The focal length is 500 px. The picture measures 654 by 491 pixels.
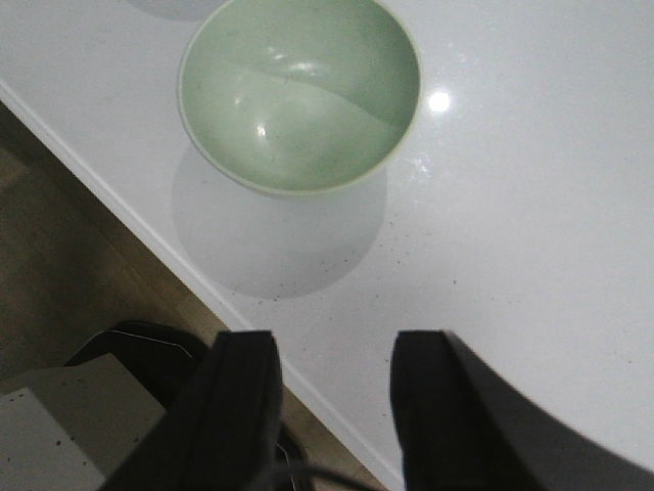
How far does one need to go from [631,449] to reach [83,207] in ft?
4.06

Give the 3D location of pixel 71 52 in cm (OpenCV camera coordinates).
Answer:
(-17.8, -12.7, 35.7)

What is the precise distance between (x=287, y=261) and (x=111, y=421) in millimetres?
576

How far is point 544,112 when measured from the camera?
33.6 cm

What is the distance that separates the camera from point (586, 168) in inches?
12.75

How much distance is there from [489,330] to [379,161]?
4.74 inches

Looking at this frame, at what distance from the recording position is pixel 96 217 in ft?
4.04

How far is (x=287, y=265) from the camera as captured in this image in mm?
309

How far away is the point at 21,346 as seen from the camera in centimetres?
114.9

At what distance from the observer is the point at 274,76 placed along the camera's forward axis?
0.32 m

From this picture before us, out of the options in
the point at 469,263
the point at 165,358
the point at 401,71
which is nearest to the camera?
the point at 401,71

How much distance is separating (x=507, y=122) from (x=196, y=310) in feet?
3.14

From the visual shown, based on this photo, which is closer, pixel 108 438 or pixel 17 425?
pixel 17 425

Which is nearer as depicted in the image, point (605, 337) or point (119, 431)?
point (605, 337)

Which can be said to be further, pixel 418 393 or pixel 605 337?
pixel 605 337

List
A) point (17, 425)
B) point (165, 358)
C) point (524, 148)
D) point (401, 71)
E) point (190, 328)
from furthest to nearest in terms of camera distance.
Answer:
point (190, 328)
point (165, 358)
point (17, 425)
point (524, 148)
point (401, 71)

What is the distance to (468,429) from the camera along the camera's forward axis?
0.08 metres

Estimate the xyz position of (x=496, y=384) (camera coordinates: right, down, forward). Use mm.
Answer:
(30, 26, 89)

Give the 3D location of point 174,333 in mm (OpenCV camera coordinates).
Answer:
(-327, 219, 1106)

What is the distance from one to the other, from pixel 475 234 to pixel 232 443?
0.852ft

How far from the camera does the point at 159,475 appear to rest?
7.3 centimetres

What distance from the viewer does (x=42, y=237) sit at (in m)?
1.22

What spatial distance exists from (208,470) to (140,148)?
0.29 meters
